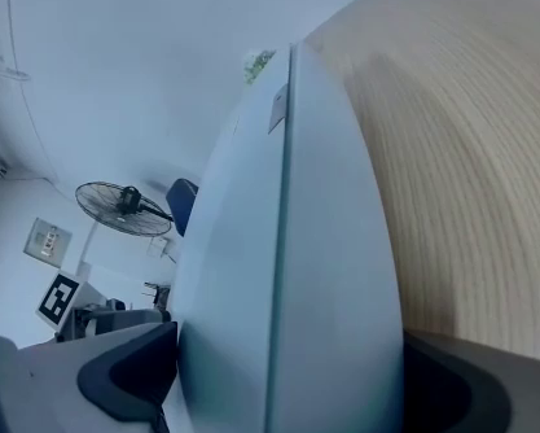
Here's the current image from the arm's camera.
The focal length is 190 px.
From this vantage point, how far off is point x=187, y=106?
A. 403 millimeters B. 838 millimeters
B
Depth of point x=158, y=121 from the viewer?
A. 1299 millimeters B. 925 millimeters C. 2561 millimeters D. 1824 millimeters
B
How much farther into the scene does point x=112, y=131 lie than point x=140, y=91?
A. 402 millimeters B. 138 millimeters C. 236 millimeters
C
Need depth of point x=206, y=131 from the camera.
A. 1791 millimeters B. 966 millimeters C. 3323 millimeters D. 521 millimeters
B
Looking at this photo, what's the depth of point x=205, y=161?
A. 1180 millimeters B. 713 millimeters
A
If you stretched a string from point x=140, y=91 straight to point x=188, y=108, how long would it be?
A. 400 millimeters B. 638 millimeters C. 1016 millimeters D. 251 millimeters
D
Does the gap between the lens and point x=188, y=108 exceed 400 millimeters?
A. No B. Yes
B
